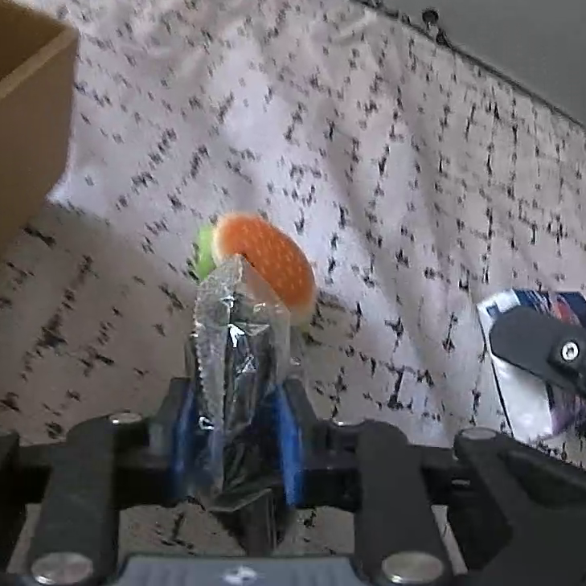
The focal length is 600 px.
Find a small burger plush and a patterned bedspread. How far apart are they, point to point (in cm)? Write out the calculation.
Small burger plush: pixel (275, 256), depth ≈ 25.6 cm
Patterned bedspread: pixel (230, 82), depth ≈ 36.5 cm
Gap across the image ≈ 11.0 cm
Depth gap = 36.5 - 25.6 = 10.9 cm
Straight-line distance = √(gap across the image² + depth gap²) = √(11.0² + 10.9²) = 15.5 cm
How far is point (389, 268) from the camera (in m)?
0.313
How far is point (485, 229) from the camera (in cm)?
36.4
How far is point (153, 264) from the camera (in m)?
0.262
